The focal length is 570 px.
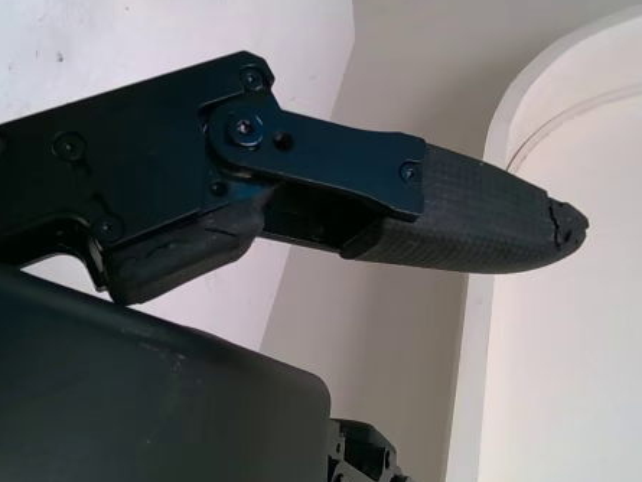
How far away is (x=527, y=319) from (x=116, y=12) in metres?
0.52

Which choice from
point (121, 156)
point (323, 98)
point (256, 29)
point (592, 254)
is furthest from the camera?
point (323, 98)

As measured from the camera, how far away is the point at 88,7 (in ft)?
0.99

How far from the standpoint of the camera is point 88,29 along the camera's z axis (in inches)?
12.01

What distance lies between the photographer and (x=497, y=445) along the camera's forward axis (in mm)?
587

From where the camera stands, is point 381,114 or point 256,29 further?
point 381,114

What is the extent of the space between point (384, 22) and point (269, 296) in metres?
0.53

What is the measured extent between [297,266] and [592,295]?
1.123ft

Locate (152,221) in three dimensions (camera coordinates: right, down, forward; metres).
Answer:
(-0.023, -0.003, 0.076)

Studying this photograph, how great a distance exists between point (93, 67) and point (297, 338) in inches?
17.31

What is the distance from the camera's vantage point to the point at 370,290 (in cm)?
69.7

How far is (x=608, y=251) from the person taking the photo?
26.49 inches

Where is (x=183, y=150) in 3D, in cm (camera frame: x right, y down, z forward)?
(-2.0, -1.3, 8.0)

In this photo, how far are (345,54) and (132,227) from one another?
0.88 m

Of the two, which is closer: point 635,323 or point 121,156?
point 121,156

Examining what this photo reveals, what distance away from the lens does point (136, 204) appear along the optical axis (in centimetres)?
7.6

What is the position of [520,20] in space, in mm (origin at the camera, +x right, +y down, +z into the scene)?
(303, -336, 878)

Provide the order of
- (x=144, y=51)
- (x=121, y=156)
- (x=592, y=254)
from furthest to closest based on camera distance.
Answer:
(x=592, y=254), (x=144, y=51), (x=121, y=156)

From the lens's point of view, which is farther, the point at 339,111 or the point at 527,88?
the point at 339,111

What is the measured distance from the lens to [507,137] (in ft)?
2.16

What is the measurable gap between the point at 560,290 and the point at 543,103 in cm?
26.0

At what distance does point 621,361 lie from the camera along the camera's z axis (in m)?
0.61

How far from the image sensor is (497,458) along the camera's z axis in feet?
1.91
